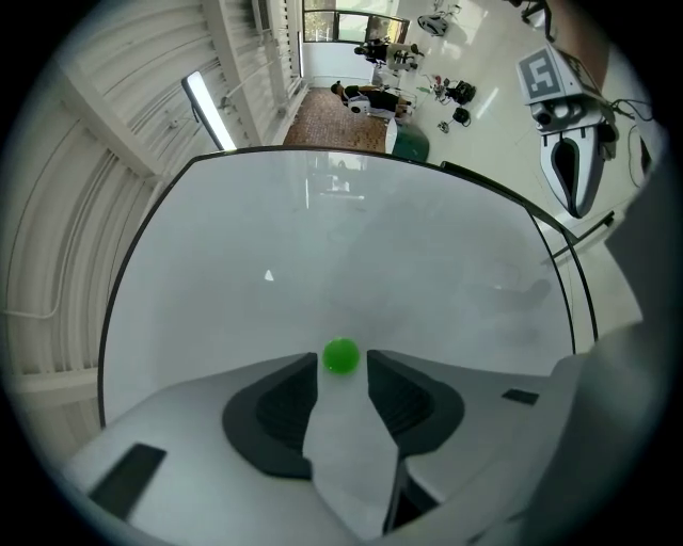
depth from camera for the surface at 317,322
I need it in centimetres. It's about 14.4 centimeters away.
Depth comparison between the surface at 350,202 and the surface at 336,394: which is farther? The surface at 350,202 sits farther back.
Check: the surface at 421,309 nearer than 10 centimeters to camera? No.
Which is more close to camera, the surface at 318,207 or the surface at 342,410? The surface at 342,410 sits closer.
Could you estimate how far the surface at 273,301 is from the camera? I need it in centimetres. Maybe 14.9 centimeters.
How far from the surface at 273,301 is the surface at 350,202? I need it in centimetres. ~15.9 centimeters
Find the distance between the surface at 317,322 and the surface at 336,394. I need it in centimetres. I'd say 6.7 centimeters.
